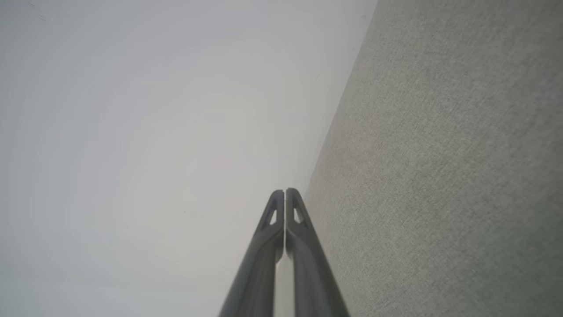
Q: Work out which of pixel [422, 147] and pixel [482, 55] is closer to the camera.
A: pixel [482, 55]
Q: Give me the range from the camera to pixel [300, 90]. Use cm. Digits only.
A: 51.6
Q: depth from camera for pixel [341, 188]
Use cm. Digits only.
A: 28.8
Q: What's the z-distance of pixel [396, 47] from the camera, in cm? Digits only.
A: 22.9
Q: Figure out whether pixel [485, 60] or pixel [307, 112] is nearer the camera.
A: pixel [485, 60]
